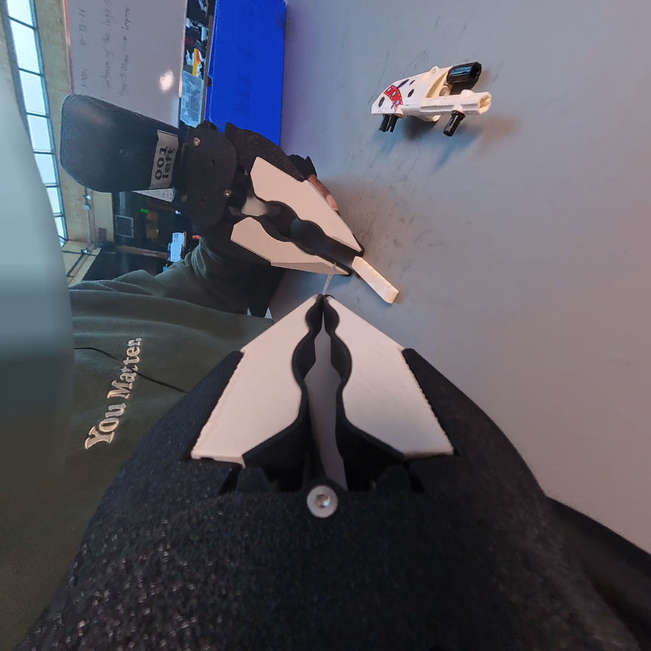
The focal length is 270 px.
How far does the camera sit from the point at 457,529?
48 millimetres

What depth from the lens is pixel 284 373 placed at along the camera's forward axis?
0.086 m

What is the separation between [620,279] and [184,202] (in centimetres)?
26.5

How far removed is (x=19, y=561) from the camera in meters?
0.159

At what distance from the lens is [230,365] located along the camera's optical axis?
8.9 centimetres

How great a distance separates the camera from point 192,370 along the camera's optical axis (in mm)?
288

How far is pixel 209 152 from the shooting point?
0.205 metres

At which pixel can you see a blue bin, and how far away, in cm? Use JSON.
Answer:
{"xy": [246, 53], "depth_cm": 40.3}

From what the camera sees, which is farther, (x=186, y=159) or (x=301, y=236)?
(x=301, y=236)

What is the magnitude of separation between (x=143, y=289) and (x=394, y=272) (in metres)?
0.357

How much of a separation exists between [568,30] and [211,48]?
68.1 centimetres

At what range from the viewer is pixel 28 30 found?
4.645m

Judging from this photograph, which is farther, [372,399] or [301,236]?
[301,236]

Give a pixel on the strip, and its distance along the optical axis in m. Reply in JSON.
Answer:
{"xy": [327, 281], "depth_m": 0.253}

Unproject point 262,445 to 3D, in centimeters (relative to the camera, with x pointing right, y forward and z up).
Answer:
(-1.5, 6.5, -2.9)

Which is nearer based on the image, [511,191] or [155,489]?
[155,489]

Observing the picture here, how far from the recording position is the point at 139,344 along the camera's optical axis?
289 mm

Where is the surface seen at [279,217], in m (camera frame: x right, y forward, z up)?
(-0.041, 0.244, 0.097)

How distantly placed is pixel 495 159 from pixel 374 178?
0.312 ft
